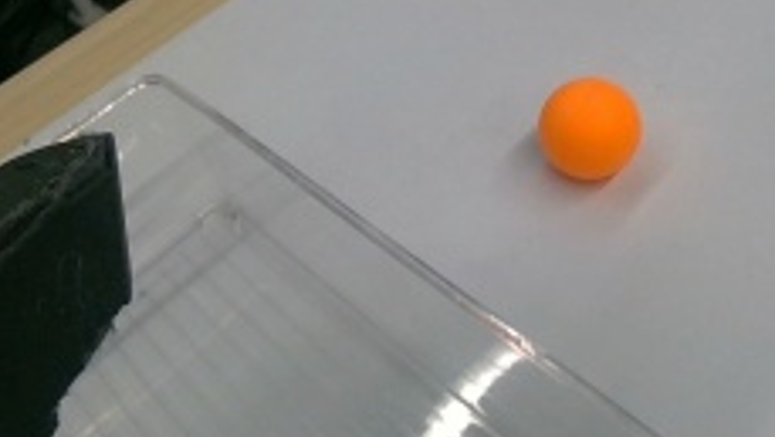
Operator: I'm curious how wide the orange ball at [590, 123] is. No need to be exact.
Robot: 4 centimeters
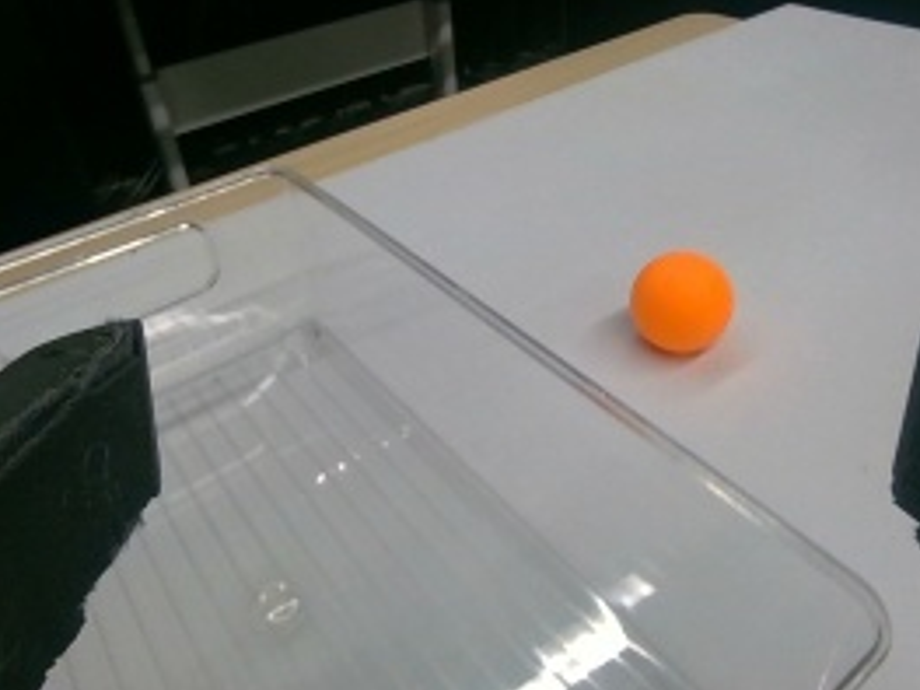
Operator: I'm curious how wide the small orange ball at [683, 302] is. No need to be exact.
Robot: 4 centimeters
